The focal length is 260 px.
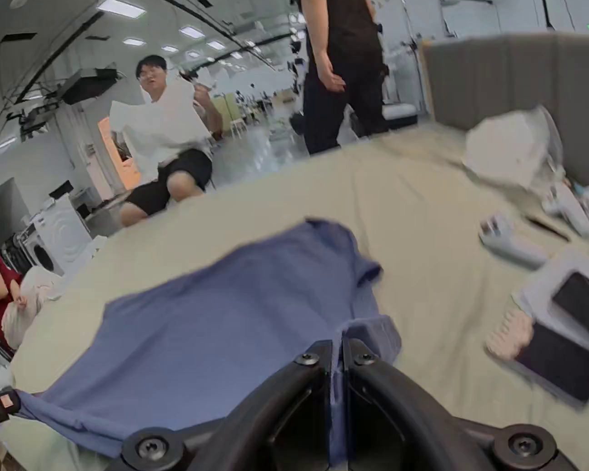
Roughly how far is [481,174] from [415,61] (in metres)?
3.24

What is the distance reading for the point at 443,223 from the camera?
414mm

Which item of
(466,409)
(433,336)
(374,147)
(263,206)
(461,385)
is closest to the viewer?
(466,409)

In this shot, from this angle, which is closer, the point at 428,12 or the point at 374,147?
the point at 374,147

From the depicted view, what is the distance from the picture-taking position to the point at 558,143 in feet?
1.10

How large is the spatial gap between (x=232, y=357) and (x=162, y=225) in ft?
2.58

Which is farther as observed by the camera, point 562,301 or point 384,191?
point 384,191

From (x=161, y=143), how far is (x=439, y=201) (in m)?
1.38

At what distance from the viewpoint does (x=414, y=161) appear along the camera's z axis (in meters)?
0.66

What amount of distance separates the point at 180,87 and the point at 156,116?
21.8 cm

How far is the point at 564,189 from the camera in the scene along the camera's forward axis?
286mm

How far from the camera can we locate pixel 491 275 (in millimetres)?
286

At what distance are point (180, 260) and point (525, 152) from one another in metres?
0.86

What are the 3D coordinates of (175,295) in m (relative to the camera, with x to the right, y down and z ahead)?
(-0.249, 0.122, 0.497)

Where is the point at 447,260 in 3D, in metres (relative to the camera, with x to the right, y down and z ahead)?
(0.230, 0.040, 0.343)

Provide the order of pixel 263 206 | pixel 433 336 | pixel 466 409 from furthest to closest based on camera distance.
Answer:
pixel 263 206 → pixel 433 336 → pixel 466 409

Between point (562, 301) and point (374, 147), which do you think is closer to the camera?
point (562, 301)

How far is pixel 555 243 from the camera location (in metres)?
0.26

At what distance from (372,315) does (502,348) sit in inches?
6.67

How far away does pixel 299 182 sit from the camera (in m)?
0.81

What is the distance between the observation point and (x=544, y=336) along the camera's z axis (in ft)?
0.59

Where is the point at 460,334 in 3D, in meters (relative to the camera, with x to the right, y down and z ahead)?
(0.189, 0.119, 0.245)

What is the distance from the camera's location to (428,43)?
2.360 ft
